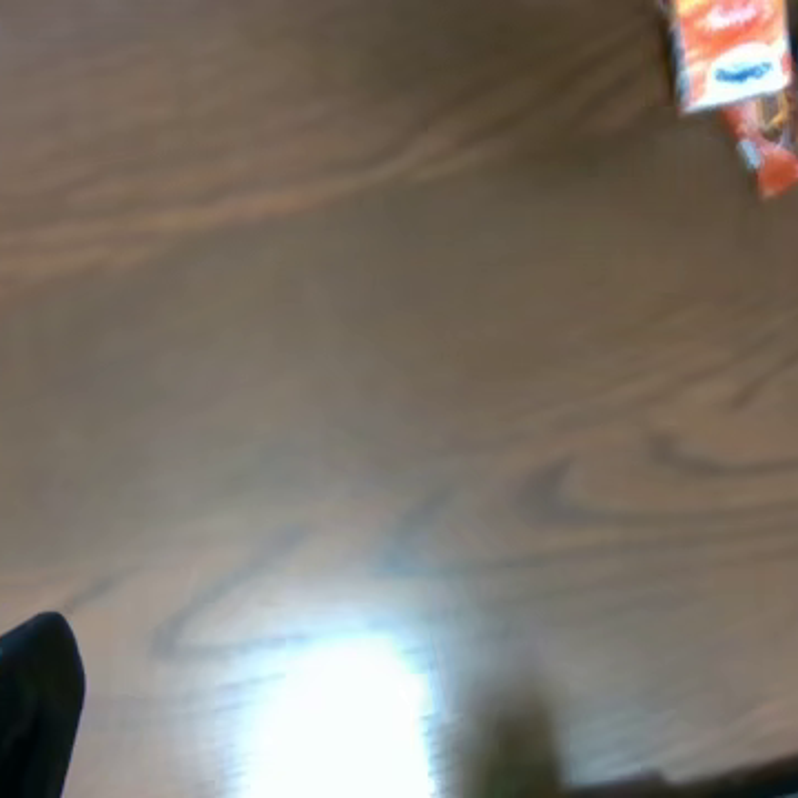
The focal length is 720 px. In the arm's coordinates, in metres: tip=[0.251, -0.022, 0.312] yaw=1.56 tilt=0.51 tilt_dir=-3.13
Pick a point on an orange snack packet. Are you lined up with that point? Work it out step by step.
Orange snack packet: pixel (730, 32)
Going straight down, the gripper lands at: (430, 501)
Gap right in the image ≈ 0.160 m
Gap up in the image ≈ 0.252 m
Image right, in the arm's axes = (cos(yaw), sin(yaw)) = (cos(1.56), sin(1.56)) = (0.011, 1.000)
Image up, in the arm's axes = (-sin(yaw), cos(yaw)) = (-1.000, 0.011)
Move = gap right × image right + gap up × image up = 0.160 × (0.011, 1.000) + 0.252 × (-1.000, 0.011) = (-0.250, 0.163) m
Goal = tip + move = (0.251, -0.022) + (-0.250, 0.163) = (0.001, 0.141) m
Distance to move = √((-0.250)² + 0.163²) = 0.298 m
Lined up (within 0.02 m)? 0.298 ≥ 0.02, so no
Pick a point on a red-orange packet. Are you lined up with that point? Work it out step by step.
Red-orange packet: pixel (790, 151)
Going straight down, the gripper lands at: (430, 501)
Gap right in the image ≈ 0.210 m
Gap up in the image ≈ 0.204 m
Image right, in the arm's axes = (cos(yaw), sin(yaw)) = (cos(1.56), sin(1.56)) = (0.011, 1.000)
Image up, in the arm's axes = (-sin(yaw), cos(yaw)) = (-1.000, 0.011)
Move = gap right × image right + gap up × image up = 0.210 × (0.011, 1.000) + 0.204 × (-1.000, 0.011) = (-0.202, 0.212) m
Goal = tip + move = (0.251, -0.022) + (-0.202, 0.212) = (0.049, 0.190) m
Distance to move = √((-0.202)² + 0.212²) = 0.293 m
Lined up (within 0.02 m)? 0.293 ≥ 0.02, so no
